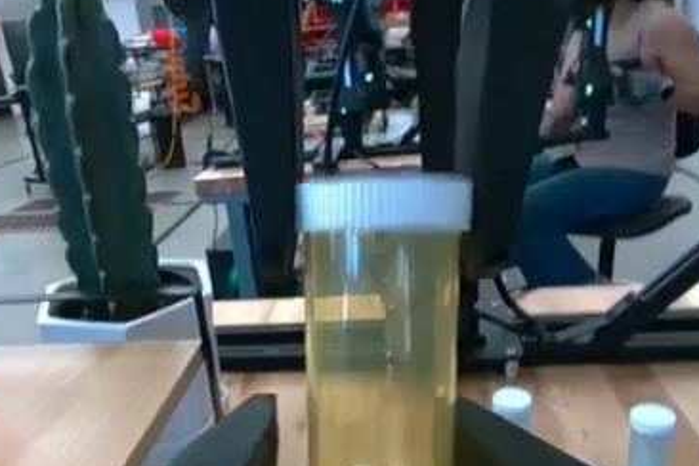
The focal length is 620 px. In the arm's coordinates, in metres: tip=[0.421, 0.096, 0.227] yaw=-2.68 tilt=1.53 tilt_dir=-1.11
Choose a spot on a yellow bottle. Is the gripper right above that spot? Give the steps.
Yellow bottle: pixel (381, 352)
Going straight down, the gripper lands at: (370, 426)
Error right in the picture ~ 0.003 m
Error up in the picture ~ -0.010 m, ignoring height (the point only appears above the landing spot because of the viewpoint)
Picture right, in the arm's axes = (cos(yaw), sin(yaw)) = (cos(-2.68), sin(-2.68)) = (-0.895, -0.445)
Picture up, in the arm's axes = (-sin(yaw), cos(yaw)) = (0.445, -0.895)
Move = error right * picture right + error up * picture up = 0.003 * (-0.895, -0.445) + (-0.010) * (0.445, -0.895) = (-0.007, 0.008) m
Goal = tip + move = (0.421, 0.096) + (-0.007, 0.008) = (0.414, 0.104) m
Distance to move = sqrt((-0.007)**2 + 0.008**2) = 0.011 m
Lined up (within 0.02 m)? 0.011 < 0.02, so yes
